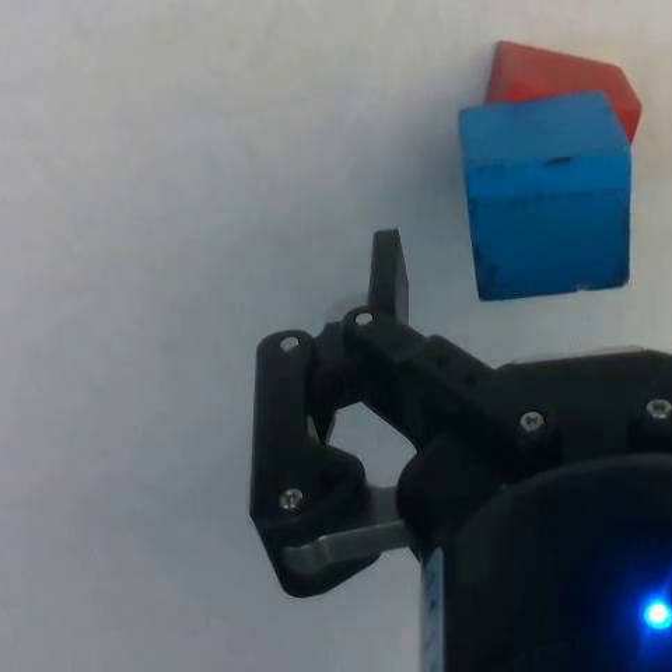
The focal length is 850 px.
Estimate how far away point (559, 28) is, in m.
0.322
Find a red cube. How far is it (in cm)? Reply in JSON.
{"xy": [562, 83], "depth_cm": 29.5}
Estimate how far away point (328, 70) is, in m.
0.329
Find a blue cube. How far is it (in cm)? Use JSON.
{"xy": [548, 193], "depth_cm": 24.8}
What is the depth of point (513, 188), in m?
0.247
